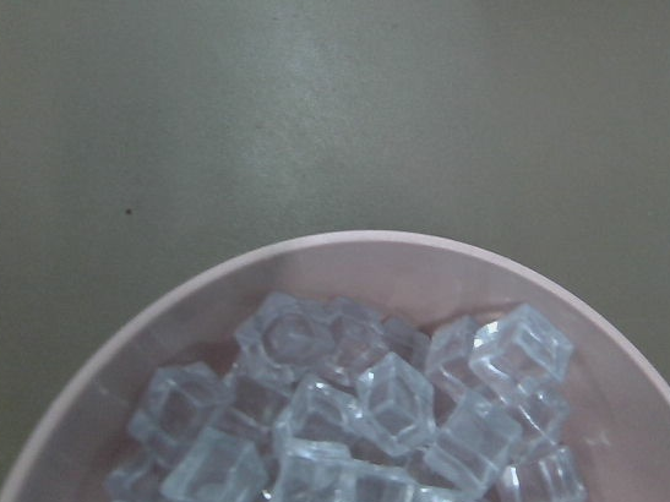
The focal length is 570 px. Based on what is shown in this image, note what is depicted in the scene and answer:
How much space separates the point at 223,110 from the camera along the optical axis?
28.4cm

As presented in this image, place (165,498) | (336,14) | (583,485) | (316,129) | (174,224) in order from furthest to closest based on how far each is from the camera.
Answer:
1. (336,14)
2. (316,129)
3. (174,224)
4. (583,485)
5. (165,498)

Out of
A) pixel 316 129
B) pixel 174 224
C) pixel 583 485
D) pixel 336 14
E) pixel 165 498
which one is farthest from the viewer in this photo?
pixel 336 14

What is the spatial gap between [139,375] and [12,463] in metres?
0.10

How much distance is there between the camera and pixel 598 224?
0.29m

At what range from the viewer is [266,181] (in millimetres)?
276

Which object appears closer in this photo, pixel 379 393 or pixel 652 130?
pixel 379 393

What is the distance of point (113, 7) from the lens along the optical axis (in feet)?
0.96

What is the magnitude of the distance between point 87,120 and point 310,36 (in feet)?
0.40

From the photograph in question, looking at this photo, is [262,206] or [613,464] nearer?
[613,464]

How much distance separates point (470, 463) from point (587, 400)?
0.04 meters

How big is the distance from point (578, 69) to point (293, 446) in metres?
0.27

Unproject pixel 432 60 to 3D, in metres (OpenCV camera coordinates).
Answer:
(0.054, -0.106, 0.310)

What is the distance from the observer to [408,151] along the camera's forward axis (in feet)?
0.95

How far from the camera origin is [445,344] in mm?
194

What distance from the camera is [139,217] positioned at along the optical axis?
0.26 m

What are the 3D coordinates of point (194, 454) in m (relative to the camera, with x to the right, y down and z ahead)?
(-0.041, 0.060, 0.170)

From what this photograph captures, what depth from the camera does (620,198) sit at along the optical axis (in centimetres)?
29.9

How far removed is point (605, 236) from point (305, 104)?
6.73 inches

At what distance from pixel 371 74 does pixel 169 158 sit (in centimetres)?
11.5

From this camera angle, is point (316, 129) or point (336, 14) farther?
point (336, 14)

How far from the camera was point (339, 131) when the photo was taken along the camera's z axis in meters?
0.29

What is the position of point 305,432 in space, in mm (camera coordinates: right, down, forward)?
(-9, 58, 183)
